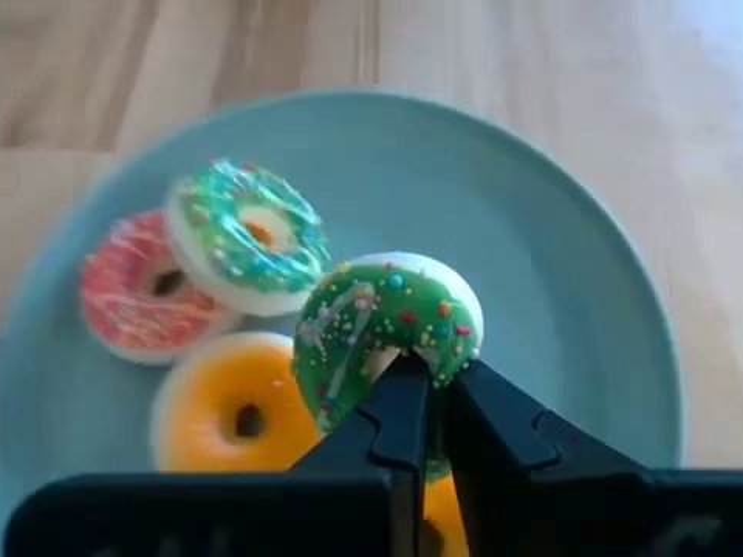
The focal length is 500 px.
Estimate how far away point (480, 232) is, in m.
0.170
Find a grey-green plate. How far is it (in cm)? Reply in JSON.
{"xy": [421, 183], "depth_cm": 17.7}
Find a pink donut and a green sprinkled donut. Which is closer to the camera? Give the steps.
Pink donut: at (150, 316), depth ≈ 13.6 cm
Green sprinkled donut: at (393, 302), depth ≈ 9.4 cm
Comparison: 9.4 < 13.6
Closer: green sprinkled donut
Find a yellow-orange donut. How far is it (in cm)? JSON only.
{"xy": [232, 378], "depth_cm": 12.5}
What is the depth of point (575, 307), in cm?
15.6
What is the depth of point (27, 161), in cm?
18.4
